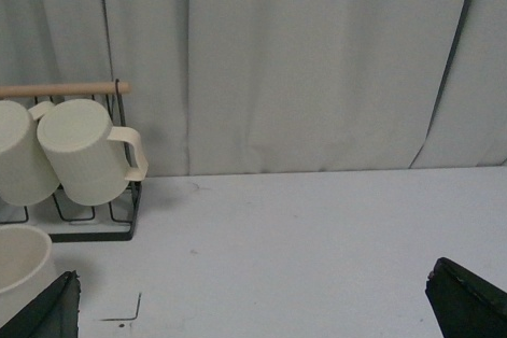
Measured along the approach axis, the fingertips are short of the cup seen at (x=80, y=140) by 0.308 m.
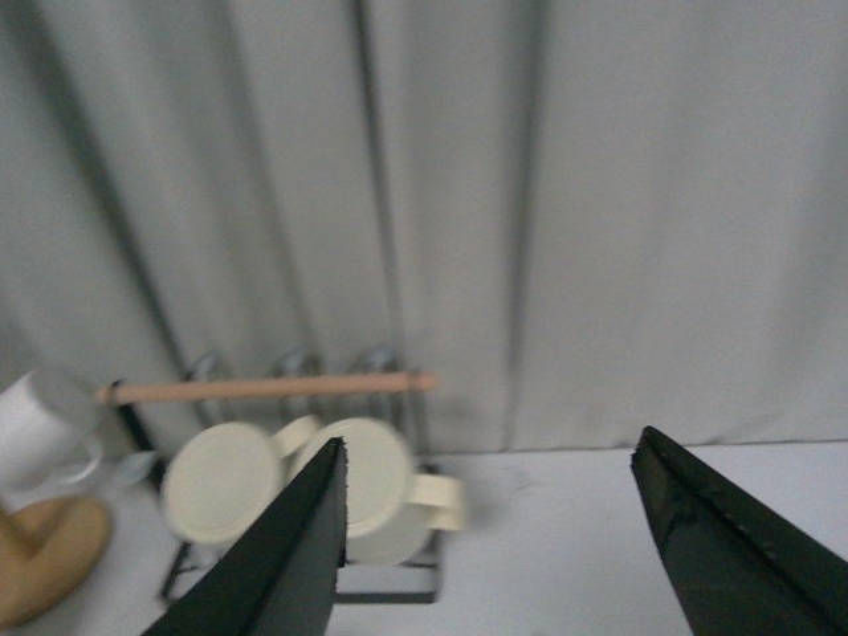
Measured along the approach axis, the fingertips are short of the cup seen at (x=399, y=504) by 0.129 m.
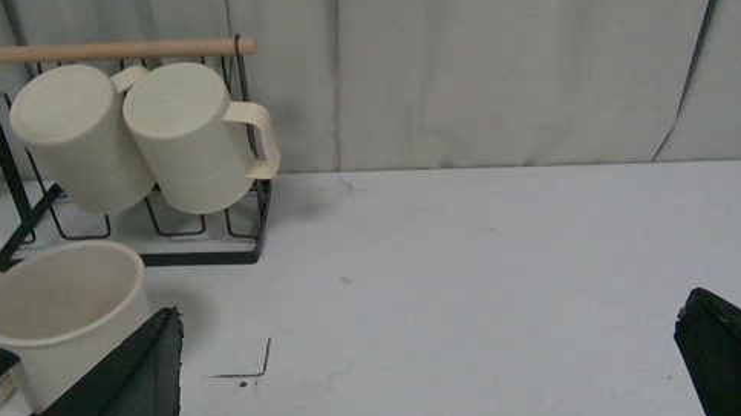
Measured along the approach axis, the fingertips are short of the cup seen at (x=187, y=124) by 0.307 m.
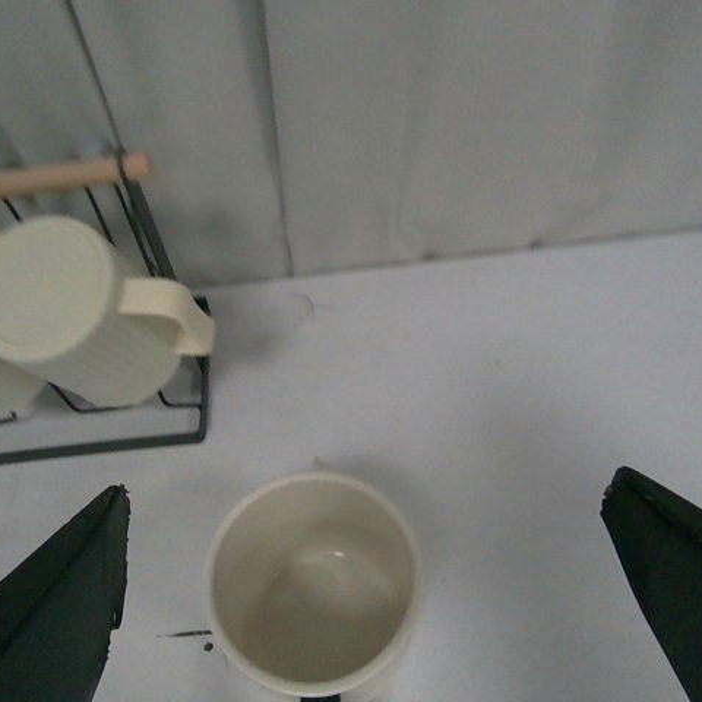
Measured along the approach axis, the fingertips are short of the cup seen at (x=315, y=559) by 0.157 m.
